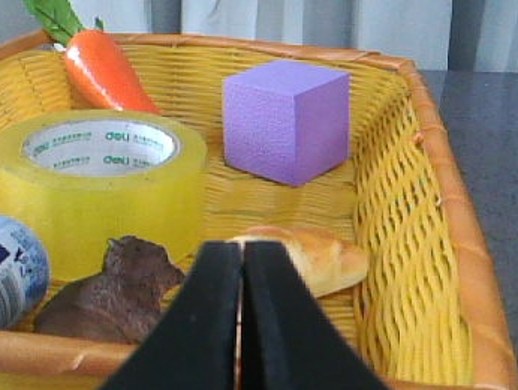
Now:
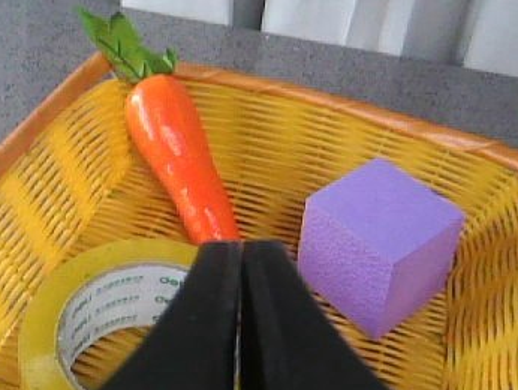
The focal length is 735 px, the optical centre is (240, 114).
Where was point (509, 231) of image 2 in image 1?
[393, 103]
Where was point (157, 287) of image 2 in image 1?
[104, 145]
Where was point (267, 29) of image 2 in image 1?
hidden
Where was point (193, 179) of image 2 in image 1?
[128, 94]
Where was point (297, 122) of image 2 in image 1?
[211, 62]
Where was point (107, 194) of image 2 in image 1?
hidden
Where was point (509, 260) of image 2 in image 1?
[394, 113]
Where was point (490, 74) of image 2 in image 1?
hidden
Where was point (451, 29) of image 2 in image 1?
[339, 38]
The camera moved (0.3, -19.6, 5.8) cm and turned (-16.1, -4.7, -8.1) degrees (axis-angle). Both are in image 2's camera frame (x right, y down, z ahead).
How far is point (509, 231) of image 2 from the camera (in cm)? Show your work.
Match in image 1: (393, 103)
Lens distortion: small
Corrected for the turn = (393, 103) rotated by (16.1, 4.7, 8.1) degrees = (480, -84)
Disparity in y = -84 - 231 = -315 px
Pixels from centre = -84 - 114 = -198 px
Depth = (focal length * move down - pixels from centre * move ahead) / disparity = (735 * (-19.6) - (-198) * 5.8) / (-315) = (-14406 - (-1148.4)) / (-315) = -13257.6 / (-315) = 42.1 cm
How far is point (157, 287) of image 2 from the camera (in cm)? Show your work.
Match in image 1: (104, 145)
Lens distortion: small
Corrected for the turn = (104, 145) rotated by (16.1, 4.7, 8.1) degrees = (174, -79)
Disparity in y = -79 - 287 = -366 px
Pixels from centre = -79 - 114 = -193 px
Depth = (focal length * move down - pixels from centre * move ahead) / disparity = (735 * (-19.6) - (-193) * 5.8) / (-366) = (-14406 - (-1119.4)) / (-366) = -13286.6 / (-366) = 36.3 cm
